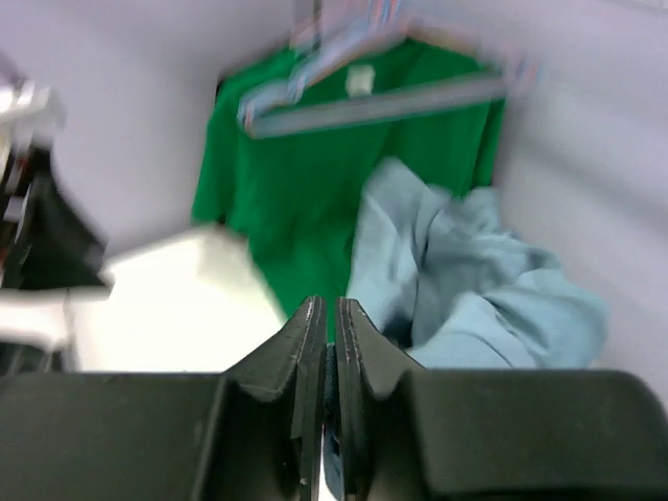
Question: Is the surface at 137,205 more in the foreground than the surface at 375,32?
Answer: no

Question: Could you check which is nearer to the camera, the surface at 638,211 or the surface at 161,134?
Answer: surface at 638,211

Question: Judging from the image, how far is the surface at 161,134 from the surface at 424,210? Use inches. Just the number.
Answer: 19.6

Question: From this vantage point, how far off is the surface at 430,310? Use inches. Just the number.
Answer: 16.7

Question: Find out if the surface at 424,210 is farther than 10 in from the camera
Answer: yes

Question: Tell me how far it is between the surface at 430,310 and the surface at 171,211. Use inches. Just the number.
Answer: 23.4

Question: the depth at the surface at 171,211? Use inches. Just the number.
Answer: 32.3

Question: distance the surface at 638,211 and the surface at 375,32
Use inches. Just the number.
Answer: 16.2

